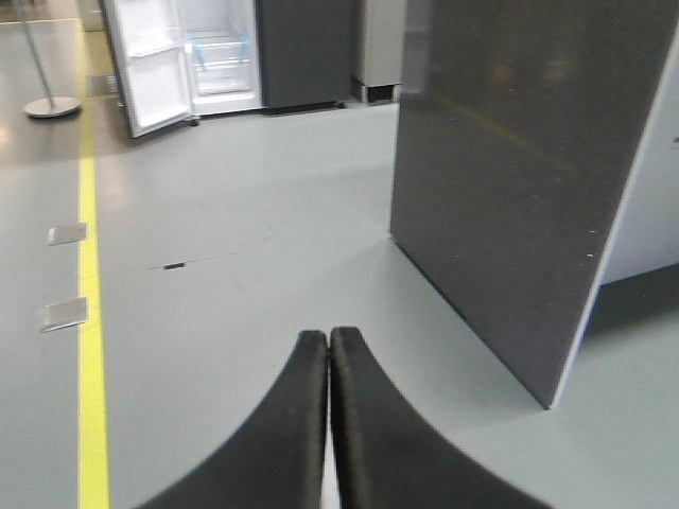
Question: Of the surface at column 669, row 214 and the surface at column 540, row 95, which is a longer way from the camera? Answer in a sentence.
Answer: I'd go with the surface at column 669, row 214.

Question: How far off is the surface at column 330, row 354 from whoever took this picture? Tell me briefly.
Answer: Approximately 11 centimeters.

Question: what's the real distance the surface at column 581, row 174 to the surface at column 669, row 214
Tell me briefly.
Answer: 75 centimeters or so.

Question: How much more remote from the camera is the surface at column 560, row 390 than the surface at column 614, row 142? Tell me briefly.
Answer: Approximately 27 centimeters.

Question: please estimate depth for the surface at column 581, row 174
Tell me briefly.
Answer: Around 98 centimeters.

